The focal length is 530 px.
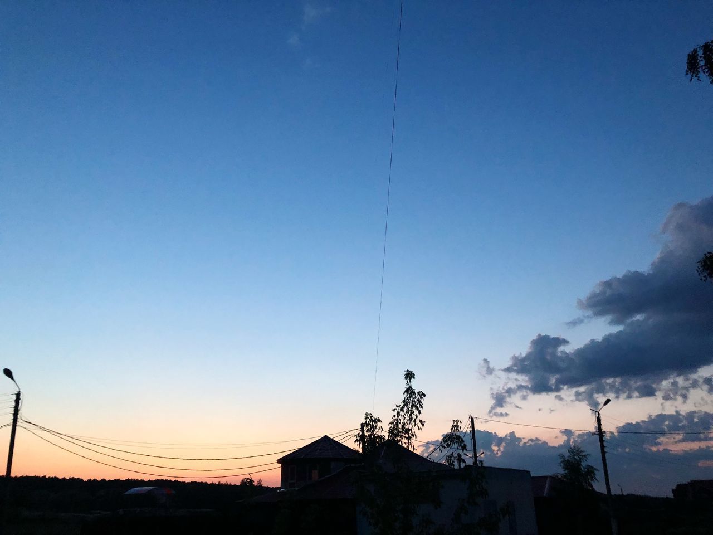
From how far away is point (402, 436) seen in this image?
12992 millimetres

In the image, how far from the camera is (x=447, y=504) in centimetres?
2745

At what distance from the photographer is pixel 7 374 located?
25562mm

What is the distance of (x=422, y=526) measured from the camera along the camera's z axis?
40.6 feet

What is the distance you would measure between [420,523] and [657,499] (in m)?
80.7

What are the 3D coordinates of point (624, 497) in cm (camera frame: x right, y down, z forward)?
(3785, 3250, 7450)

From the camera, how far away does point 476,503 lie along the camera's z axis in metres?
12.7

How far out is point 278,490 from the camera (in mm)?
43250

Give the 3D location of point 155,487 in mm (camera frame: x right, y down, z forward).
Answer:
(-24047, 26242, 62906)

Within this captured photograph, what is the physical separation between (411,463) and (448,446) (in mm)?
29177

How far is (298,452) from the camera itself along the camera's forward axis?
45.0 metres

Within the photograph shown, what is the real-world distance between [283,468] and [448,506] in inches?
838

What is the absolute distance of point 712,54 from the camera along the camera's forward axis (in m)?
16.4

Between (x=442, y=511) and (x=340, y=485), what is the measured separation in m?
10.6

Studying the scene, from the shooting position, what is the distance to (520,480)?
32.9 metres

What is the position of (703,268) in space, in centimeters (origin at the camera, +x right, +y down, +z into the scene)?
(1060, 3, 1608)
